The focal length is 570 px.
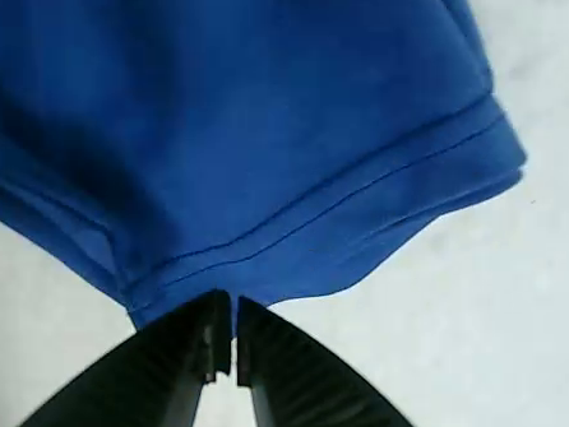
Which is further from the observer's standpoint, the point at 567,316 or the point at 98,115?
the point at 567,316

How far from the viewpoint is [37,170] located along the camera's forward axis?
18.3cm

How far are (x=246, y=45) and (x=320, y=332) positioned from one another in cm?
10.9

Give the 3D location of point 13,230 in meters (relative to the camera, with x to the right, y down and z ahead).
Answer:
(-0.092, 0.006, 0.193)

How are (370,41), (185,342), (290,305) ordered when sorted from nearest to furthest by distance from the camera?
(185,342), (370,41), (290,305)

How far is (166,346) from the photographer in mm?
111

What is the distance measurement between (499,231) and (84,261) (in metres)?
0.142

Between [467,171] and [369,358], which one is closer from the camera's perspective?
[467,171]

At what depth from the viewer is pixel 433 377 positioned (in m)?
0.226

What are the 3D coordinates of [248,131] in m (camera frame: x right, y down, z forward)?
(-0.011, -0.025, 0.178)

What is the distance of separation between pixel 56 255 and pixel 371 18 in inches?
5.05

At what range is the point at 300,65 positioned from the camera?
17.2cm

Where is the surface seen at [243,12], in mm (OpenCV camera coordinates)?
(-12, -56, 162)

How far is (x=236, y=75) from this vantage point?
0.171 m

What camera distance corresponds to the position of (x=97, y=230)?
0.190 meters

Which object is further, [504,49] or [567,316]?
[567,316]

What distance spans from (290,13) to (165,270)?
0.092 meters

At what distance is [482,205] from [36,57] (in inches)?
5.87

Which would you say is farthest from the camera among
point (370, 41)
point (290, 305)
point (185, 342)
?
point (290, 305)

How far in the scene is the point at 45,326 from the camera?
21.6cm

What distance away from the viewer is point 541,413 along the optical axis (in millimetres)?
233

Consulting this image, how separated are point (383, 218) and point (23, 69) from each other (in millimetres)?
120

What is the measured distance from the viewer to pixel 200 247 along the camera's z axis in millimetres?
192
